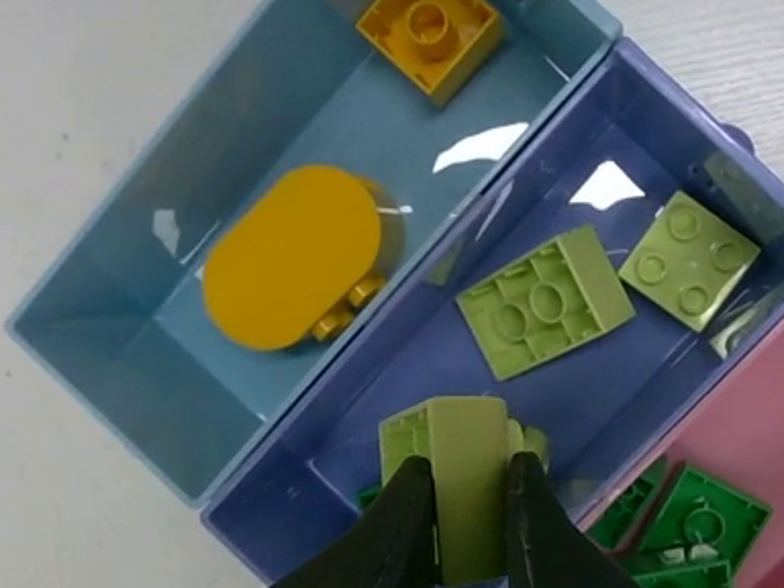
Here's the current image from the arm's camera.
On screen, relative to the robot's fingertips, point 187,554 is lower.
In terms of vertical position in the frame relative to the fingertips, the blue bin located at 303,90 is further up.
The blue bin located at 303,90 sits 156 millimetres from the gripper's fingertips.
